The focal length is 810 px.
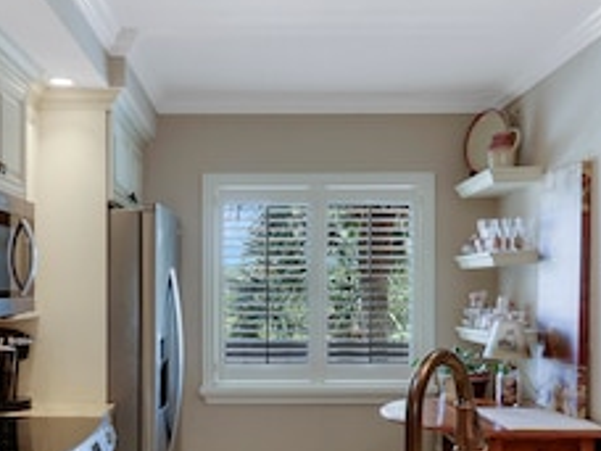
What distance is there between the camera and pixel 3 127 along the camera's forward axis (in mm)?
2940

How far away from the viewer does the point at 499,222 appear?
417cm

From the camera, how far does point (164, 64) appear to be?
402cm

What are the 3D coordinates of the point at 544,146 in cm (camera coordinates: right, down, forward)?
(114, -36, 400)

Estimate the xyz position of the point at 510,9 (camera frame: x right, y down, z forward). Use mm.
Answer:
(804, -824, 3337)

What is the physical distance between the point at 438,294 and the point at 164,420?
188 cm

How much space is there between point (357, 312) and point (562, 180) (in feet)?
4.90

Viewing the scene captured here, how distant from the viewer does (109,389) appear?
3388 mm

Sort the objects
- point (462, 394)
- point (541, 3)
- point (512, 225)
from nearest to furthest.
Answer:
point (462, 394) < point (541, 3) < point (512, 225)

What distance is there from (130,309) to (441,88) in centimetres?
218

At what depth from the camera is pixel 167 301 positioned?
3.71 m

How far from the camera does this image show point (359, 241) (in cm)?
473

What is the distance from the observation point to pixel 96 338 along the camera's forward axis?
340cm

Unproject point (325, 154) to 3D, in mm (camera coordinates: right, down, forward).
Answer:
(131, -393, 4763)

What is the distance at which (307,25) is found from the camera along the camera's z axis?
11.4ft

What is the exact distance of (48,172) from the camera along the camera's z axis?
3502mm

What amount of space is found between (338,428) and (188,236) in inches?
55.5

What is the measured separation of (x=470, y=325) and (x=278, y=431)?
123 cm

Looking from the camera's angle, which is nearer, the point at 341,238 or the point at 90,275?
the point at 90,275

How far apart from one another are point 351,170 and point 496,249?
1.09 metres

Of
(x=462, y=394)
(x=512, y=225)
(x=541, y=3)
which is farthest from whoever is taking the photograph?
(x=512, y=225)

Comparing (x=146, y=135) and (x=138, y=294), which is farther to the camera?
(x=146, y=135)

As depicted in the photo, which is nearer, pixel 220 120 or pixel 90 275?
pixel 90 275
